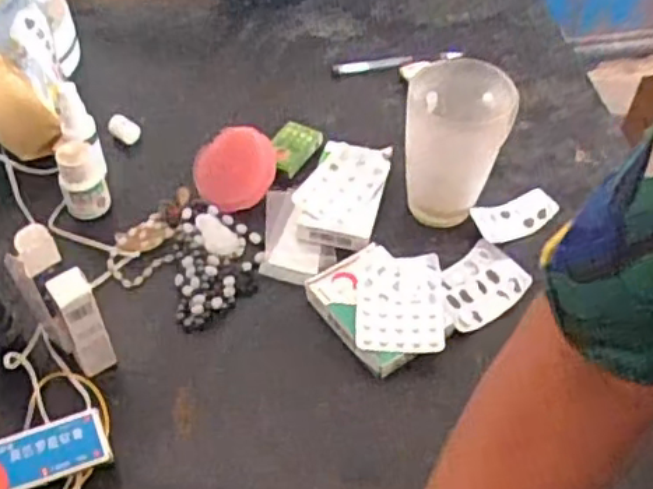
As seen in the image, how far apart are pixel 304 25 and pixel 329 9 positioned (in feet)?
0.134

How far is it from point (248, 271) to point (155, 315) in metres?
0.084

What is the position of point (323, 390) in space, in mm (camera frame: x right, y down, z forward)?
(-3, 112, 596)

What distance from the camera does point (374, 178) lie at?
2.311 ft

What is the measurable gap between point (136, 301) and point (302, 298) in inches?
5.40

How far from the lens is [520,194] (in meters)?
0.726

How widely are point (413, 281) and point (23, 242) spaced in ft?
0.967

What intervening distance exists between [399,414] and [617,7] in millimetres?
796

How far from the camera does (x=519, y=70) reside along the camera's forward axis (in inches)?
33.62

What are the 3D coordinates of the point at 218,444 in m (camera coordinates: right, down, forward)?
(-0.079, 0.146, 0.561)

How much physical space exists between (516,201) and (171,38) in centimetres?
45.0

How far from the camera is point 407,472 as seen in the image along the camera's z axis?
54.4cm

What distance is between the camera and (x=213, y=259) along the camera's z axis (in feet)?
2.142

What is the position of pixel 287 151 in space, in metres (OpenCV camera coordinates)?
(-0.038, -0.084, 0.742)

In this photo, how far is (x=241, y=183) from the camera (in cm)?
70.7

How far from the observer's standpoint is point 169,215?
694 millimetres

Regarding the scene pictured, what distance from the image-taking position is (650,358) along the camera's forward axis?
0.323 m

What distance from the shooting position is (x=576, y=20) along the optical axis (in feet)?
3.706
